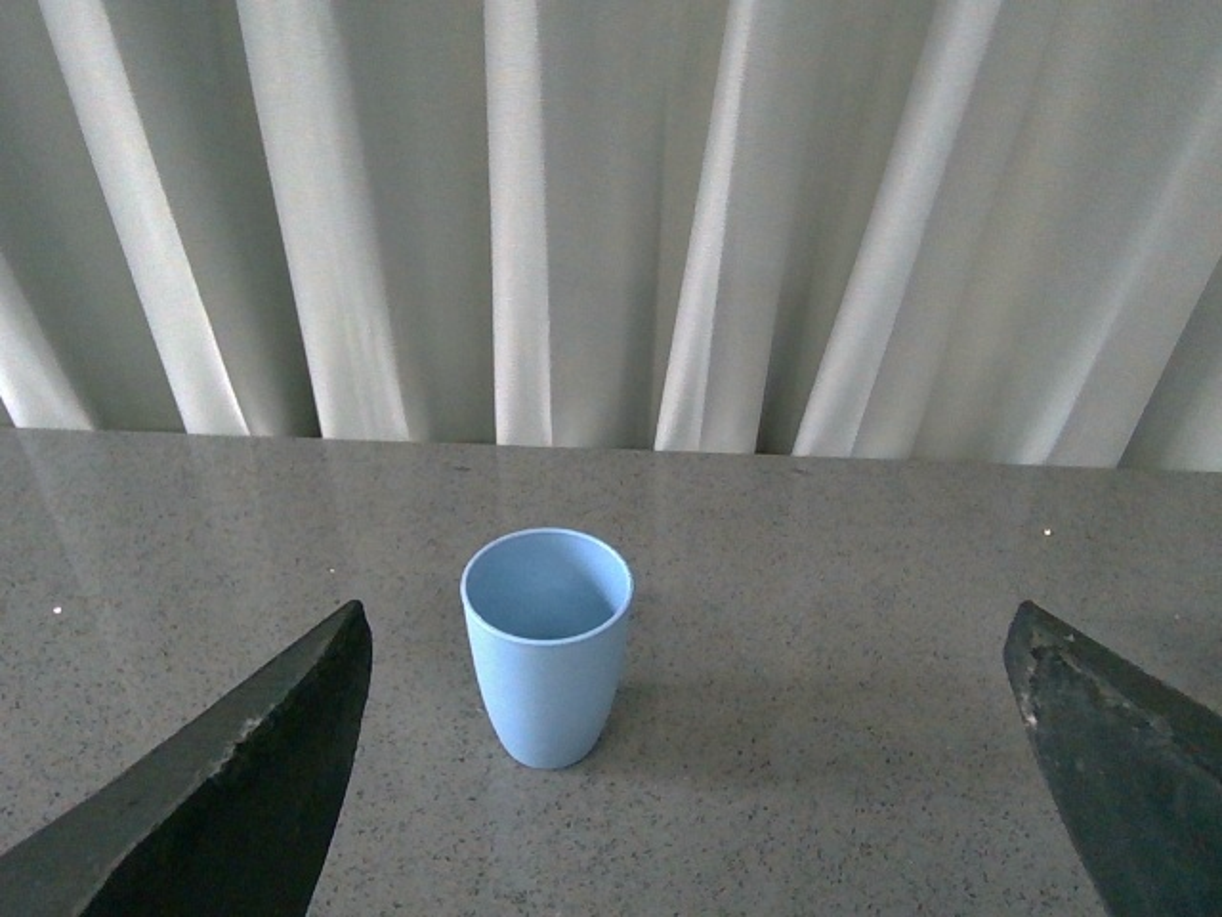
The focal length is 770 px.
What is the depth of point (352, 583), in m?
0.500
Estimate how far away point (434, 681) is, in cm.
43.2
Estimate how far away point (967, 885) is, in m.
0.339
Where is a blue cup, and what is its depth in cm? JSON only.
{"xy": [545, 591], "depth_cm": 39.4}
